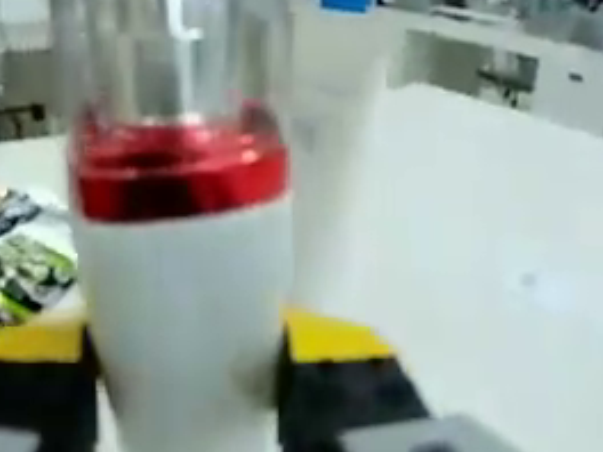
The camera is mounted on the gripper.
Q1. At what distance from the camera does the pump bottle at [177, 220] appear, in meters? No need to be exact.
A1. 0.08 m from the camera.

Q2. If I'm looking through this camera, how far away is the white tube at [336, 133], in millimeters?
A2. 169 mm.

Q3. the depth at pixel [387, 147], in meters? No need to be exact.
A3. About 0.62 m from the camera.

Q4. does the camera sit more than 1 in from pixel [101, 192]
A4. Yes.

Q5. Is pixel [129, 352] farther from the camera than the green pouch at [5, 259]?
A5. No.

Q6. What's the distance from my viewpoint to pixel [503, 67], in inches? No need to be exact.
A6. I'd say 125 in.

